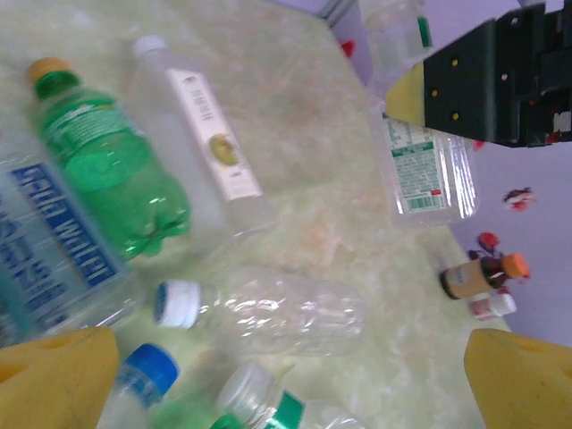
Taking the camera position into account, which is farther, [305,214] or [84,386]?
[305,214]

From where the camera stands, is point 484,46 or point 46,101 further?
point 46,101

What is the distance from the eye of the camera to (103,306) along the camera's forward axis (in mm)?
181

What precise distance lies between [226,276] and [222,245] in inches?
1.47

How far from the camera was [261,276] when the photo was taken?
273mm

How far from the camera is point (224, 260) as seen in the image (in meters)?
0.302

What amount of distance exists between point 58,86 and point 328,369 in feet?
1.019

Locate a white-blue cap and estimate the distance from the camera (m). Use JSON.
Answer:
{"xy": [181, 304], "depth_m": 0.215}

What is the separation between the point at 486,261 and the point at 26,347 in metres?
0.492

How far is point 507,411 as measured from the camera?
0.249ft

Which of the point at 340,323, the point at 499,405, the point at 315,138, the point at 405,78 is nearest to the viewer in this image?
the point at 499,405

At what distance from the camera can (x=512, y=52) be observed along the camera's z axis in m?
0.168

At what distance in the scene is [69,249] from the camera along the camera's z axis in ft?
0.592

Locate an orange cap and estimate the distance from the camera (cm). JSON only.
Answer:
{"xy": [515, 265], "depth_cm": 42.6}

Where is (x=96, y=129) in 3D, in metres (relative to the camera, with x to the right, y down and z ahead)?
(-0.119, -0.054, 0.220)

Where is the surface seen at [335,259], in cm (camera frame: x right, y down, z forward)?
(5.4, 5.0, 38.4)

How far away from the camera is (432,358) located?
15.94 inches

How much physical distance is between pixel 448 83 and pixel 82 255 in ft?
0.693

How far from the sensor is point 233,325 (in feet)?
0.763
